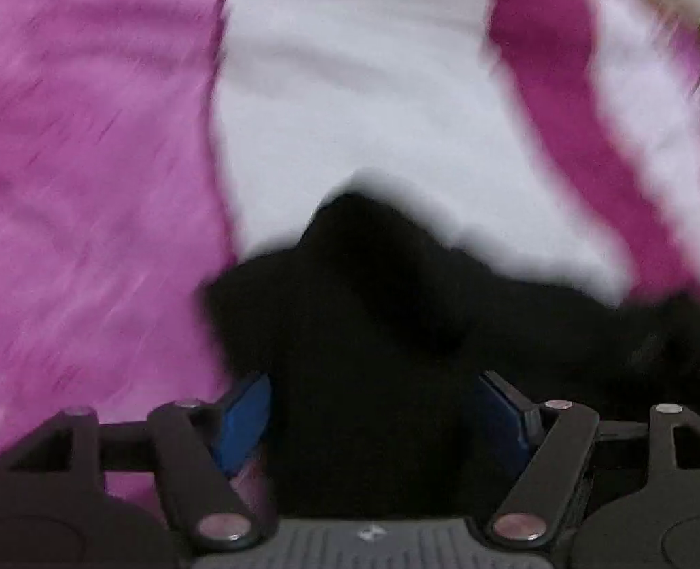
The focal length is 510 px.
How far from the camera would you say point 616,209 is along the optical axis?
428mm

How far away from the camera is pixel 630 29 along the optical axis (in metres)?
0.62

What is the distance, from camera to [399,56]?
441 mm

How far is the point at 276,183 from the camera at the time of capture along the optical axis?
28.1 cm

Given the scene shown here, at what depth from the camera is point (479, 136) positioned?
1.330 feet

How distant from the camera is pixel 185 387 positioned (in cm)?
17.7

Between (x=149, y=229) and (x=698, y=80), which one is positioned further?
(x=698, y=80)

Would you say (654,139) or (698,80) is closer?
(654,139)

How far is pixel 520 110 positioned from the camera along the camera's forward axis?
46.9 centimetres

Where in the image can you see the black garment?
[365, 330]

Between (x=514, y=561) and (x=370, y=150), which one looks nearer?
(x=514, y=561)

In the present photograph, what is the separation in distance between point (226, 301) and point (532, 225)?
0.23 m

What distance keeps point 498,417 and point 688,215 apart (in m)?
0.52

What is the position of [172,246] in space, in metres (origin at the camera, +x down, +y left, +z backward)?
(-0.017, 0.080, -0.219)

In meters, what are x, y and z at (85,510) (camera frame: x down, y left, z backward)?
(0.032, 0.038, -0.060)

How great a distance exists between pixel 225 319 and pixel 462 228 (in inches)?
6.80

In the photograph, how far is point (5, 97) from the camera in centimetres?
23.5

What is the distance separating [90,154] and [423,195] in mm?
204
